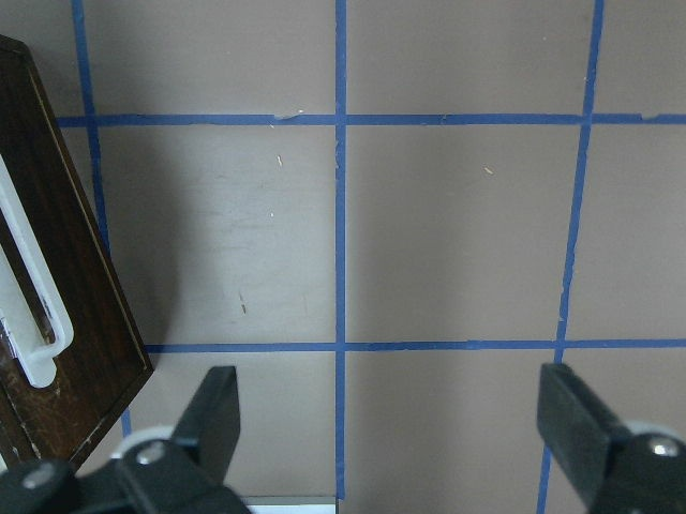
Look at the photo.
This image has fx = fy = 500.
Along the gripper's forward direction, how far do the fingertips have left to the white handle, in m?
Answer: 0.182m
Check whether the white handle lies right of the TCP.
Answer: no
